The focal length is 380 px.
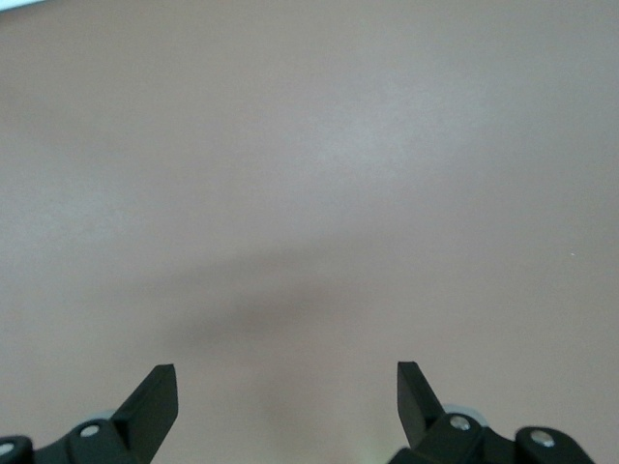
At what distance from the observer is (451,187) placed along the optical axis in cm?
60.8

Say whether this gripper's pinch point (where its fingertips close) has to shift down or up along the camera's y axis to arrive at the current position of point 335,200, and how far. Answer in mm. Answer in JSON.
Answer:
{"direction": "up", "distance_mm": 114}

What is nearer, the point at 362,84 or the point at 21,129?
the point at 362,84

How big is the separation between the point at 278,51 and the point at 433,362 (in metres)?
0.58

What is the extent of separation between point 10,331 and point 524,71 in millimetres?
995

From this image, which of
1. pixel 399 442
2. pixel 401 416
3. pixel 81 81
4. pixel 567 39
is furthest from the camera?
pixel 399 442

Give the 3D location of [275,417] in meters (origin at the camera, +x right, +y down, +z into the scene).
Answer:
(-0.066, 0.333, 0.674)

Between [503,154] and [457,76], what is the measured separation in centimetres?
14.3

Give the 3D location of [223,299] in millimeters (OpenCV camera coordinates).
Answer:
(-153, 115, 653)

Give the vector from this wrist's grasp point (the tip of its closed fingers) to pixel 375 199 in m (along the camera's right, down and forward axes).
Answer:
(0.116, -0.116, 0.454)

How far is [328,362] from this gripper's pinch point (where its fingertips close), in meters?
0.52

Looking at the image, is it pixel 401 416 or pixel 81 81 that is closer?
pixel 401 416

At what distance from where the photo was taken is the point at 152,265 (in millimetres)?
652

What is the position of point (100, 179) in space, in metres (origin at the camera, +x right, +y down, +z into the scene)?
(-0.364, -0.093, 0.639)

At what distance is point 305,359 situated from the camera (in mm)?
658

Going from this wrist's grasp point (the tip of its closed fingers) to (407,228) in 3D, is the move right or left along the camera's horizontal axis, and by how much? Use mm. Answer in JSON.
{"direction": "right", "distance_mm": 169}

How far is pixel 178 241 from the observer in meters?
0.64

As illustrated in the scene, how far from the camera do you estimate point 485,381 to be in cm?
64.4

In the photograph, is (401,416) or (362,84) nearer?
(401,416)

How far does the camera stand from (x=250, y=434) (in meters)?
0.68

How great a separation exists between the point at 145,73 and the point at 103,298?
0.40 meters

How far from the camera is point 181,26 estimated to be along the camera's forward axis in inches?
23.66

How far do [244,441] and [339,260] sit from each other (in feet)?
1.25

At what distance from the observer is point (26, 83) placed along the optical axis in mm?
626

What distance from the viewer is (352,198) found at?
61.9 centimetres

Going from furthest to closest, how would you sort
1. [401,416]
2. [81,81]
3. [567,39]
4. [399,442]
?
[399,442]
[81,81]
[567,39]
[401,416]

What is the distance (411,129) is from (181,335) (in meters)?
0.53
